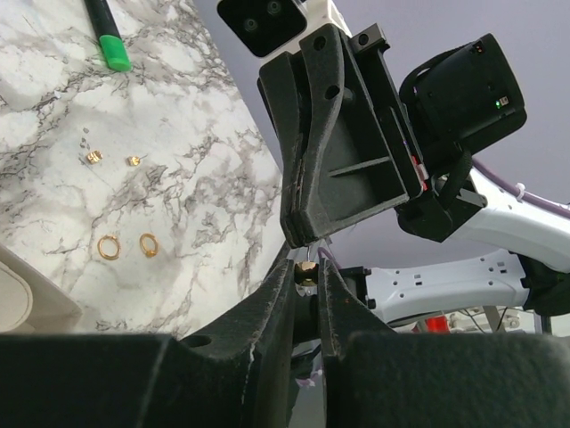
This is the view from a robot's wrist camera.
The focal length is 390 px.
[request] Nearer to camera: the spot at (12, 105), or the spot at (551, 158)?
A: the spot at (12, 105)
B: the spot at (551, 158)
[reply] A
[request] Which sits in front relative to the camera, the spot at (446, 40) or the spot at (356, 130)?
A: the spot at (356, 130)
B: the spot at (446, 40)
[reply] A
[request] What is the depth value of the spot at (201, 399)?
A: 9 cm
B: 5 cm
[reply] B
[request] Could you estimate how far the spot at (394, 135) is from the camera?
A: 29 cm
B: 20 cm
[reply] B
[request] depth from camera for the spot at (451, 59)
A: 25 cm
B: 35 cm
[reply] A
